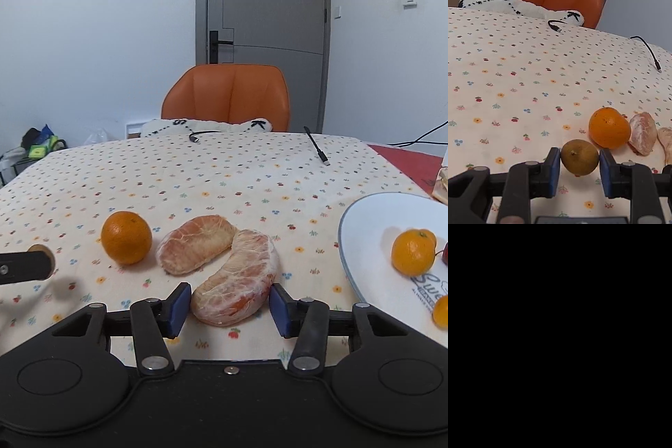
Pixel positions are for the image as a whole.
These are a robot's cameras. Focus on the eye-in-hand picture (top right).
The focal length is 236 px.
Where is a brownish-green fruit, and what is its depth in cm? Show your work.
Location: (579, 157)
Opposite edges: (579, 139), (579, 176)
Span in pixels = 176 − 139 = 37 px
Real span ≈ 2.5 cm
Distance from the camera = focal length × real span / span in pixels = 236 × 2.5 / 37 = 15.9 cm
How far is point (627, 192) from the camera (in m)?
0.104
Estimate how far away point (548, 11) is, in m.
0.832
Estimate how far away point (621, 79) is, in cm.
38.2
